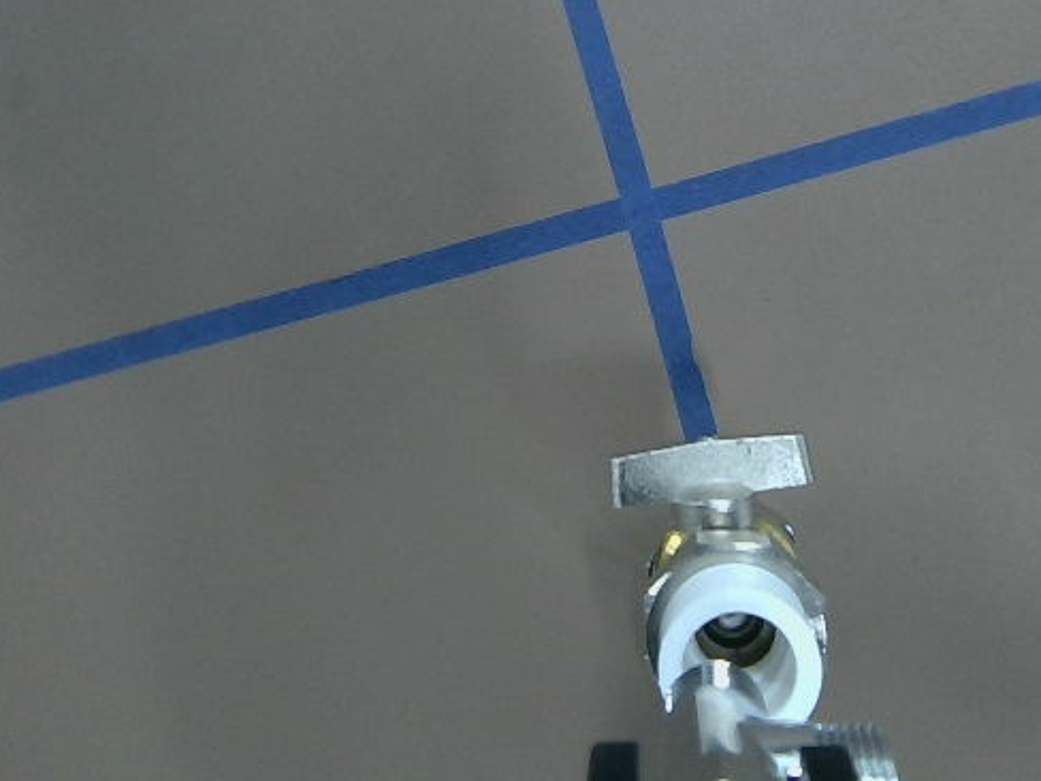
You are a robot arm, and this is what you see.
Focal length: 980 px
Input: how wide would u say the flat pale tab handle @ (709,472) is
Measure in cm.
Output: 1.2cm
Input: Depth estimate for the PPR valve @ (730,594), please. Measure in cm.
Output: 20.0cm
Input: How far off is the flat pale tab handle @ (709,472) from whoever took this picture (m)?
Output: 0.238m
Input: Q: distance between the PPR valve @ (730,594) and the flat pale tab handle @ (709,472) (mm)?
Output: 42mm
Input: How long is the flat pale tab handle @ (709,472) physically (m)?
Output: 0.048m
